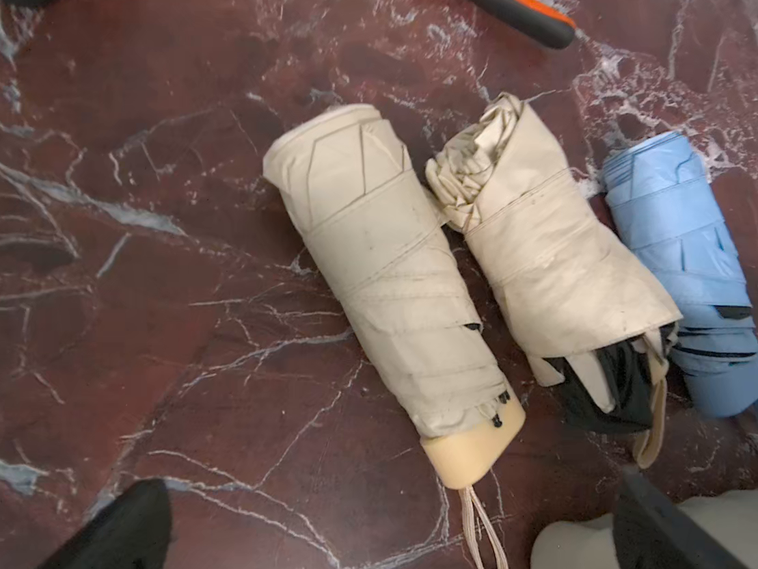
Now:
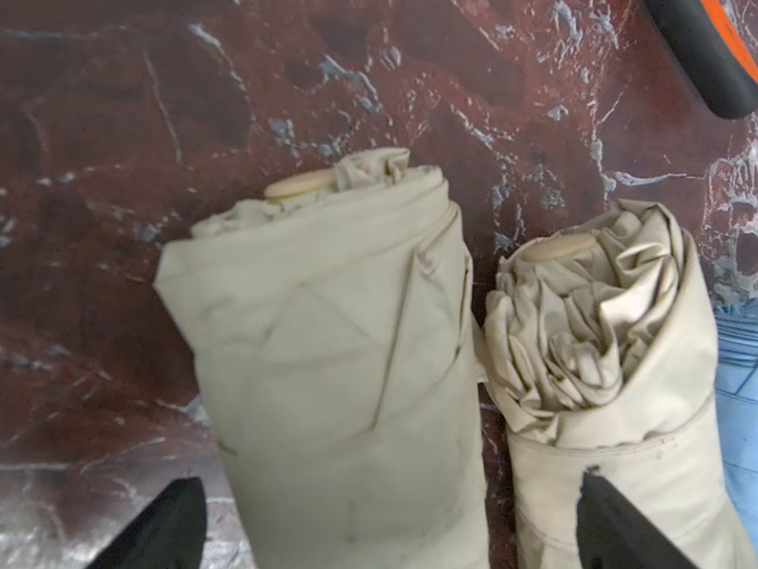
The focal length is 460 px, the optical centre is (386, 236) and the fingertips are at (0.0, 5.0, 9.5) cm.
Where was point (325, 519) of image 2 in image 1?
[355, 240]
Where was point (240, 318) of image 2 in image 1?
[295, 158]
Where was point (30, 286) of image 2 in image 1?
[209, 220]
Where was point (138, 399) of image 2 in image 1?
[266, 265]
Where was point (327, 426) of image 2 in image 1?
[345, 196]
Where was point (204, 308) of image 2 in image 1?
[280, 161]
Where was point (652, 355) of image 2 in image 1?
[506, 151]
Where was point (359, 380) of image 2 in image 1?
[352, 175]
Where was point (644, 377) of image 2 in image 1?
[505, 161]
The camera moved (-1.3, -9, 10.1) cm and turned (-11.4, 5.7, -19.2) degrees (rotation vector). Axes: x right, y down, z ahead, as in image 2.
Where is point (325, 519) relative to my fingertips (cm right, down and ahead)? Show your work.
Same point in image 1: (355, 240)
Lens distortion: small
With the camera's turn undone = (355, 240) rotated by (11.4, -5.7, 19.2) degrees = (324, 130)
Parallax in y = 130 - 519 = -389 px
Pixels from centre = 130 - 236 = -106 px
Depth = (focal length * move down - pixels from centre * move ahead) / parallax = (460 * (-9) - (-106) * 10.1) / (-389) = (-4140 - (-1070.6)) / (-389) = -3069.4 / (-389) = 7.9 cm
Right of the camera: about -1.0 cm
Down from the camera: about 4.5 cm
Offset = (right, down, depth) - fingertips = (-1.0, 4.5, 7.9) - (0.0, 5.0, 9.5) = (-1.0, -0.5, -1.6) cm
Would closing now pinch that exact spot? maybe
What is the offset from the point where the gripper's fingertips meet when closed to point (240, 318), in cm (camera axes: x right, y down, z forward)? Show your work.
Same point in image 1: (295, 158)
Lens distortion: small
With the camera's turn undone = (295, 158) rotated by (11.4, -5.7, 19.2) degrees = (290, 21)
Parallax in y = 21 - 318 = -297 px
Pixels from centre = 21 - 236 = -215 px
Depth = (focal length * move down - pixels from centre * move ahead) / parallax = (460 * (-9) - (-215) * 10.1) / (-297) = (-4140 - (-2171.5)) / (-297) = -1968.5 / (-297) = 6.6 cm
Right of the camera = (x - centre x) * depth / focal length = (240 - 386) * 6.6 / 460 = -2.1 cm
Down from the camera = (y - centre y) * depth / focal length = (318 - 236) * 6.6 / 460 = 1.2 cm
Offset = (right, down, depth) - fingertips = (-2.1, 1.2, 6.6) - (0.0, 5.0, 9.5) = (-2.1, -3.8, -2.9) cm
Would closing now pinch that exact spot? no
